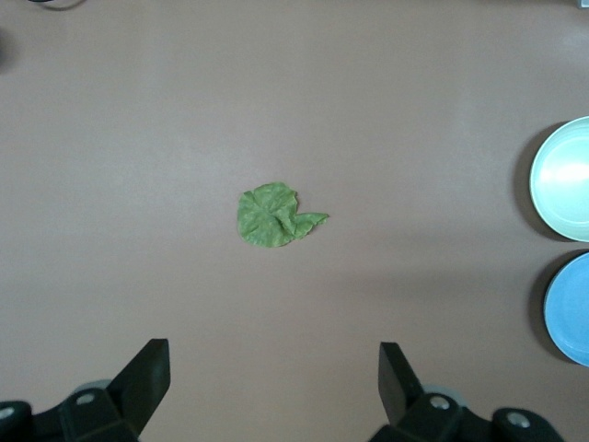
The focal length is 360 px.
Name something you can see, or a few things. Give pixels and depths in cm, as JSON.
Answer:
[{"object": "mint plate", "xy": [563, 180], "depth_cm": 57.6}]

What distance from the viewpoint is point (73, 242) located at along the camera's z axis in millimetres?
610

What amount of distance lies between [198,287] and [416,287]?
0.370 metres

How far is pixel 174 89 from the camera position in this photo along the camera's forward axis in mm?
589

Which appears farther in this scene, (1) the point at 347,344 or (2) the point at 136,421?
(1) the point at 347,344

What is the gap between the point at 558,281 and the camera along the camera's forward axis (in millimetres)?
587

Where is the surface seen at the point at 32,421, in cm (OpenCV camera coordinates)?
(-7.6, 5.6, 10.2)

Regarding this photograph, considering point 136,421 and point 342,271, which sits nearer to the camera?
point 136,421

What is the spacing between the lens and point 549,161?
0.574 meters

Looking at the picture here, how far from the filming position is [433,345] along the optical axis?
1.984 feet

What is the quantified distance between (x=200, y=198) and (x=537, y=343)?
621mm

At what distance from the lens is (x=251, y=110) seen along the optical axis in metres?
0.588

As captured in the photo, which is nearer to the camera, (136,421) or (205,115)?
(136,421)

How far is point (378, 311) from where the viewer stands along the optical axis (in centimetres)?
60.4

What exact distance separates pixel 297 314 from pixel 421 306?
8.23 inches

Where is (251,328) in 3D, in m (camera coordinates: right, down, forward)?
(-0.078, 0.177, 0.611)

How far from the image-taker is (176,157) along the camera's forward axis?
596 millimetres

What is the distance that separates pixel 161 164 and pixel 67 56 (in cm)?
23.8
